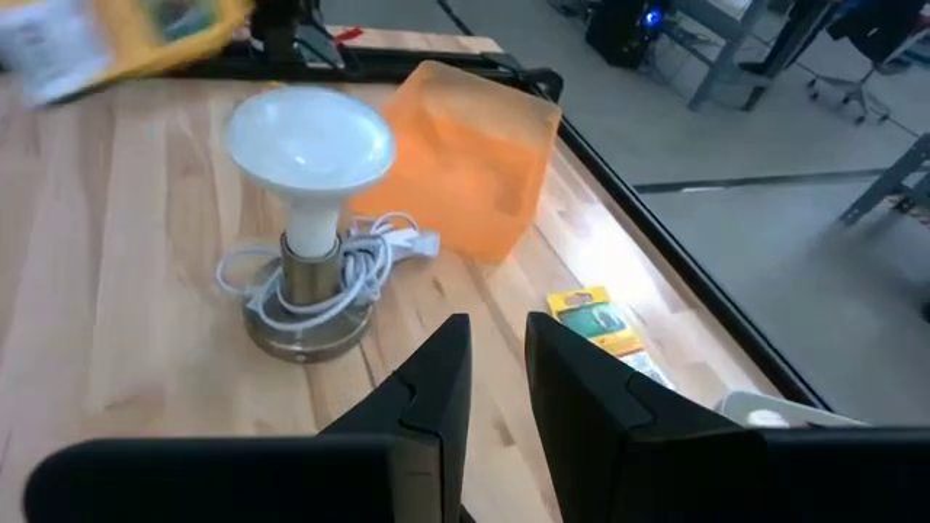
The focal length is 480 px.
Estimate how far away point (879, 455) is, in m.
0.036
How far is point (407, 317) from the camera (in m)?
0.400
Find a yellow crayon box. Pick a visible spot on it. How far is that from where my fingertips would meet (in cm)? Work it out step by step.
Where the fingertips would meet: pixel (508, 338), depth ~ 10.9 cm
Yellow crayon box: pixel (583, 307), depth ~ 44.2 cm
Ahead = object depth - fingertip depth = 44.2 - 10.9 = 33.3 cm
Right of the fingertips ~ 10.2 cm
Down from the fingertips ~ 2.8 cm
Total distance = sqrt(ahead**2 + right**2 + down**2) = sqrt(33.3**2 + 10.2**2 + 2.8**2) = 34.9 cm
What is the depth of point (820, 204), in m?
2.634
